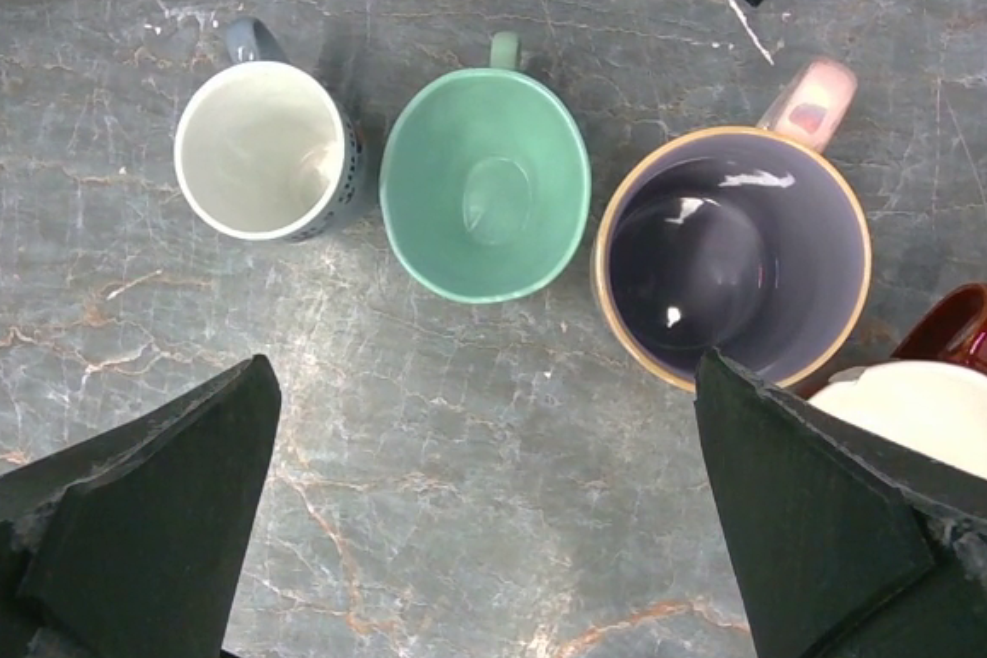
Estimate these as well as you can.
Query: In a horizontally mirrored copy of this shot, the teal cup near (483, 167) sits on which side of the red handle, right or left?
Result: Right
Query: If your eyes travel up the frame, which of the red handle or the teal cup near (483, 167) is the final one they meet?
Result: The teal cup
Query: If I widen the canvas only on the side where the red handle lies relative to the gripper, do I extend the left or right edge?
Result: Right
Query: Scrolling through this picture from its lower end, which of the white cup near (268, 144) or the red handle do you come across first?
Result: The red handle
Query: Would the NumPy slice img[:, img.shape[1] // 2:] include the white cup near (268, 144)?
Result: No
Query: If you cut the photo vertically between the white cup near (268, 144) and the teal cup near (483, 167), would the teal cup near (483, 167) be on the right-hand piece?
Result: Yes
